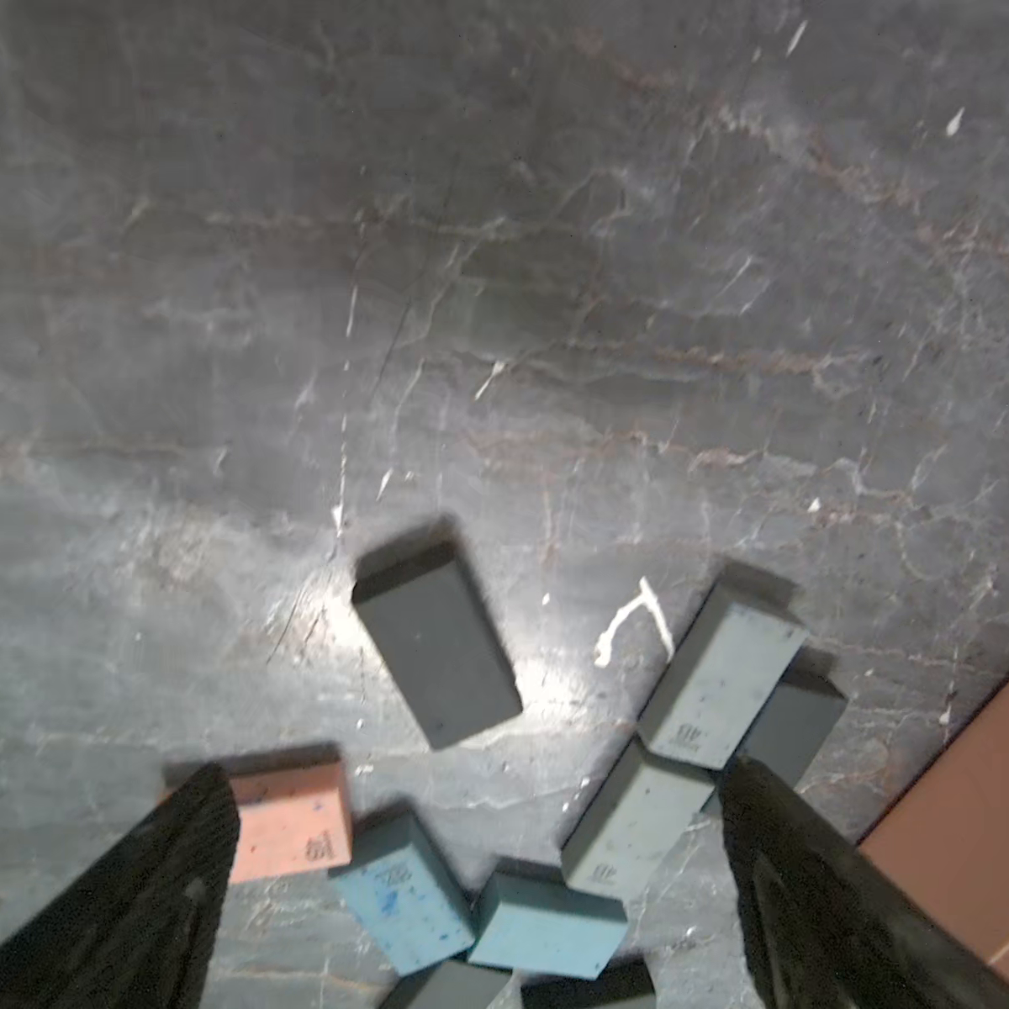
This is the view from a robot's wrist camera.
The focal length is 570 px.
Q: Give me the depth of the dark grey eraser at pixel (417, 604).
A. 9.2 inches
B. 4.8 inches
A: B. 4.8 inches
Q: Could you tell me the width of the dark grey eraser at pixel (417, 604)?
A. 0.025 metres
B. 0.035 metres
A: A. 0.025 metres
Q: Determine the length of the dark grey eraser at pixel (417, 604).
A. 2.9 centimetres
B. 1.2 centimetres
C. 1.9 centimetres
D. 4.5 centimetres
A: D. 4.5 centimetres
